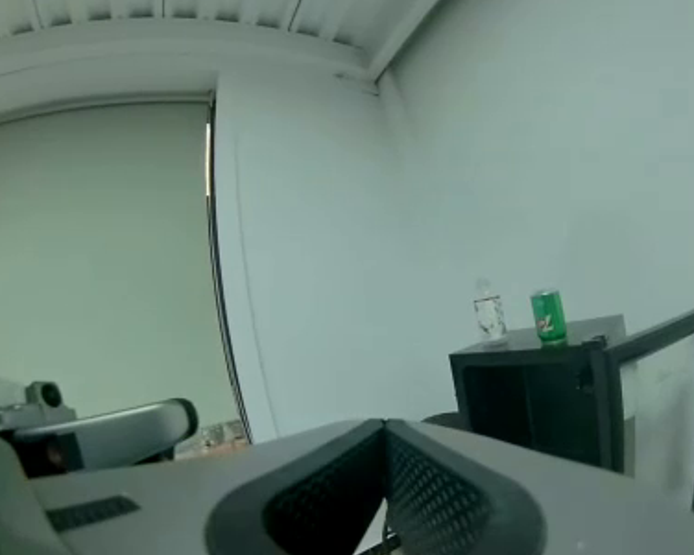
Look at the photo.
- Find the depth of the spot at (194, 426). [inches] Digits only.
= 6.9
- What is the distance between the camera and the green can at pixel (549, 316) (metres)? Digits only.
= 0.489
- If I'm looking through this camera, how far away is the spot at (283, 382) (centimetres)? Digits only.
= 110.9
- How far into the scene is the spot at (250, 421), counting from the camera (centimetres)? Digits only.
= 102.2
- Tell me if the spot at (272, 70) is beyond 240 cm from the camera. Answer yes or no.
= no
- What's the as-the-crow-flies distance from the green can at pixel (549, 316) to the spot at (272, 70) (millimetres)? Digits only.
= 1820
